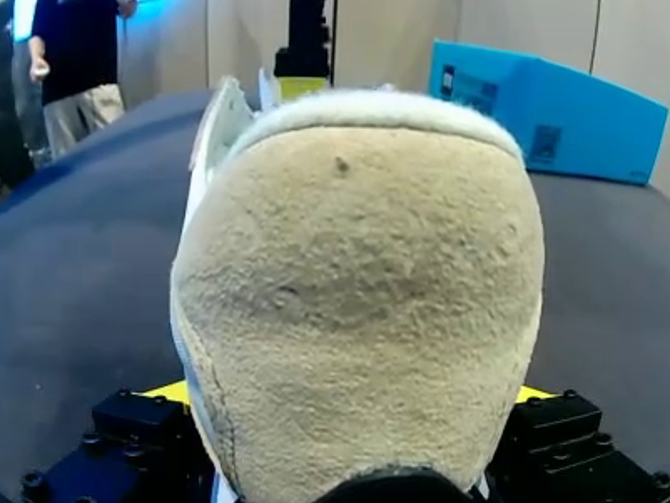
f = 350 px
[request] Which is farther from the spot the photo was taken from, pixel 610,60 or pixel 76,112?
[reply] Pixel 610,60
[request] How far away does pixel 151,341 sit from the point where this was shot?
[reply] 0.155 m
[request] Let me know the depth of pixel 251,182.
[reply] 0.055 m
[request] Verify: pixel 523,111 has smaller depth from the camera than pixel 512,293. Answer yes or no.
[reply] No
